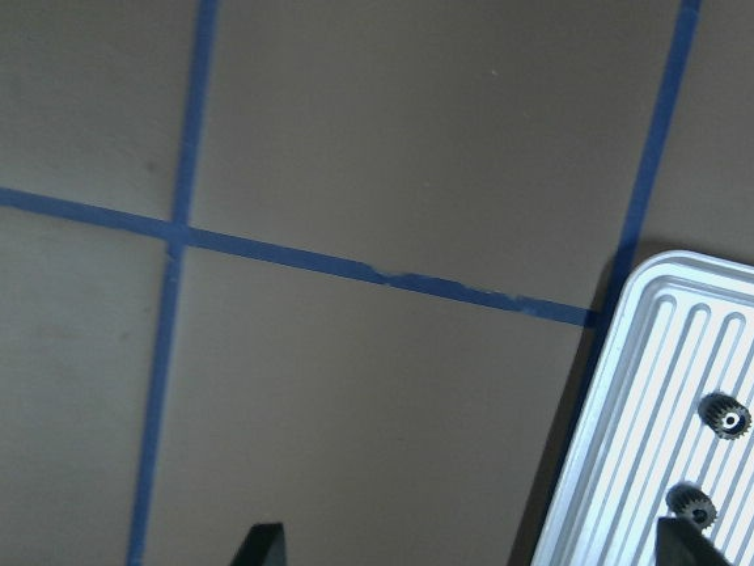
Of the left or right border of the picture, which does the silver ridged tray at column 702, row 326 sit away from?
(A) left
(B) right
(A) left
Suppose you trimmed away the right half of the picture. Would most of the gear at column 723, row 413 remain?
(A) yes
(B) no
(B) no
In the camera image, with column numbers increasing leftward, does the gear have a larger or smaller column number than the gripper?
(A) larger
(B) smaller
(B) smaller
